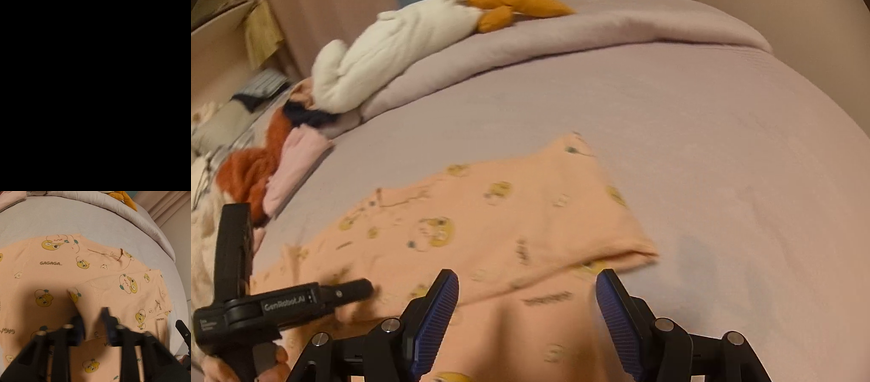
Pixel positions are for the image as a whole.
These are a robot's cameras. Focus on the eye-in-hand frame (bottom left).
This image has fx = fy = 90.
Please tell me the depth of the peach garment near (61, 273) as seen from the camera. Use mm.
about 123 mm
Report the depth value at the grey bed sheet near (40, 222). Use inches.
about 5.8 in
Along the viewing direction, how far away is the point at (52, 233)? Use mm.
about 148 mm
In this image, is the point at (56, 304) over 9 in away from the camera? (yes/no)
no
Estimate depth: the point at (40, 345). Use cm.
about 5.0 cm
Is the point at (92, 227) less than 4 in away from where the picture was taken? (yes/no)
no
